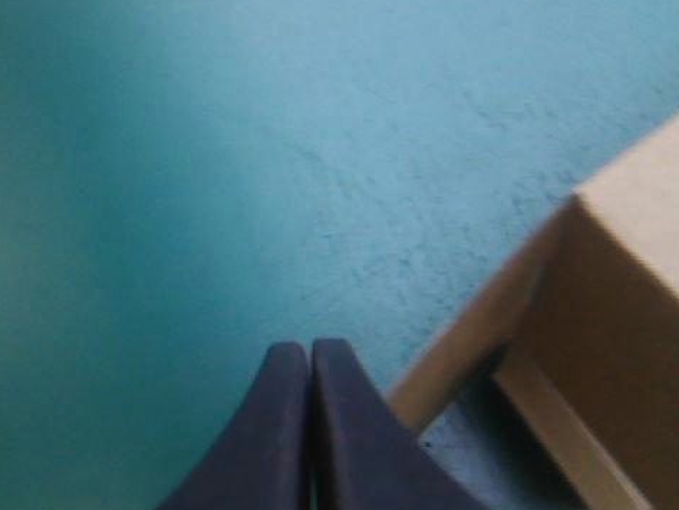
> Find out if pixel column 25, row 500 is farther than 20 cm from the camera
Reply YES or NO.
YES.
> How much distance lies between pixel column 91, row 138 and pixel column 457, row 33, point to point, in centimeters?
roughly 23.0 cm
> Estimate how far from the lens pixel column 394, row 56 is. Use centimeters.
42.8 cm, roughly.
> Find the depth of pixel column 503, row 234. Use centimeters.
The depth is 39.9 cm.
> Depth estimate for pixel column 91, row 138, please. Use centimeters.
It's roughly 41.5 cm from the lens.
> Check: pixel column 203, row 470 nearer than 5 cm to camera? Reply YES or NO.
NO.
